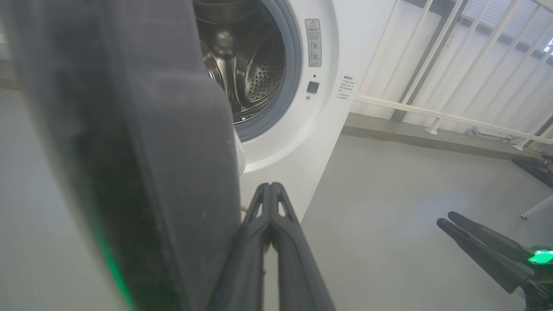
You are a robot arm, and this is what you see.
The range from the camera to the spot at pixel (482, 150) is 1494 millimeters.
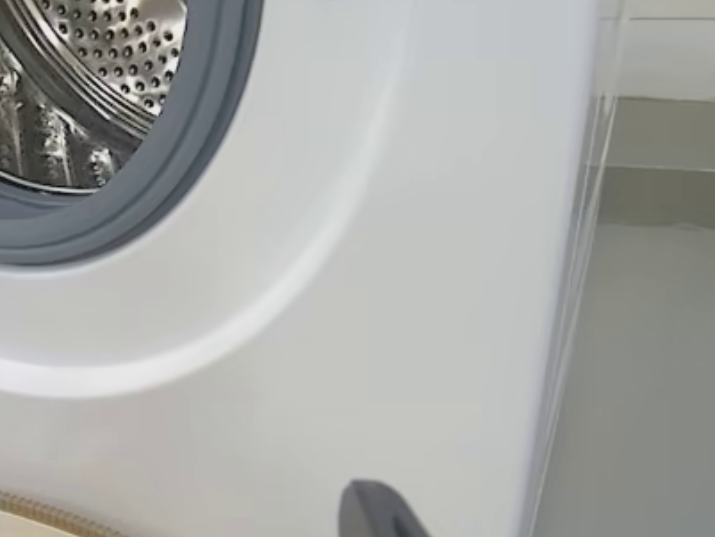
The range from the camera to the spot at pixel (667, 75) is 1179 millimeters.
